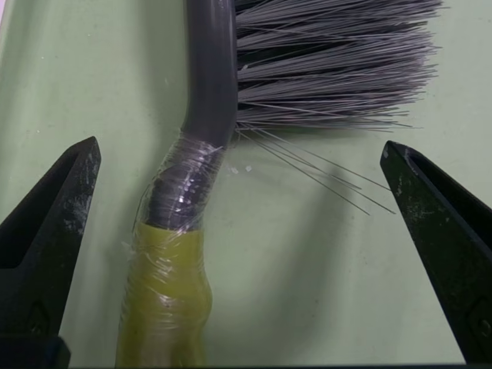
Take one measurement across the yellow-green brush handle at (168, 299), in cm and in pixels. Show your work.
True span ≈ 2.8 cm
Edges: (125, 294), (211, 305)
Apparent span = √((211 - 125)² + (305 - 294)²) = 87 px
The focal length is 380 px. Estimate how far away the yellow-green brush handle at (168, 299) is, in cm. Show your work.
Distance from the camera = focal length × true span / apparent span = 380 × 2.8 / 87 = 12.2 cm
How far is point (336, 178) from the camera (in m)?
0.146
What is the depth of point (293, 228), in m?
0.145
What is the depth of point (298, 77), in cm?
11.5
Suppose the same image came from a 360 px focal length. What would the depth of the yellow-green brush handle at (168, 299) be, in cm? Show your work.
Distance from the camera = focal length × true span / apparent span = 360 × 2.8 / 87 = 11.6 cm
